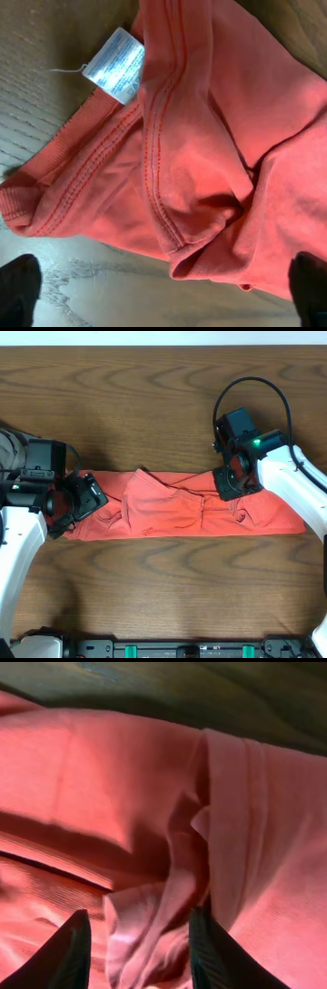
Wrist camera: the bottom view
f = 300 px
L/R offset from the gripper to the coral-red shirt at pixel (304, 843) (centimetres; positive means right) = 7.3
wrist-cam vertical offset from the gripper axis to the coral-red shirt at pixel (304, 843) (centimetres; positive means down) = -1.0
the coral-red shirt at pixel (304, 843) ahead of fingertips along the tool axis (centimetres) = 4.2
